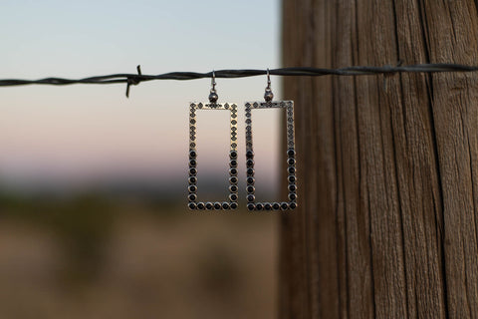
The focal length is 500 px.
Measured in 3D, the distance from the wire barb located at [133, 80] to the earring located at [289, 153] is 0.098 m.
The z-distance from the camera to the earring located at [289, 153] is 0.283 m.
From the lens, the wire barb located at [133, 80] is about 0.283 m away.
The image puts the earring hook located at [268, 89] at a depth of 0.283 m.
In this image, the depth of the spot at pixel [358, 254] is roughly 0.287 m.
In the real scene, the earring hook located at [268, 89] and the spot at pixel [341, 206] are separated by 0.085 m, point to point.
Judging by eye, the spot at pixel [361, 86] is 0.287 m from the camera.
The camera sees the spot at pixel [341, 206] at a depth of 0.304 m.
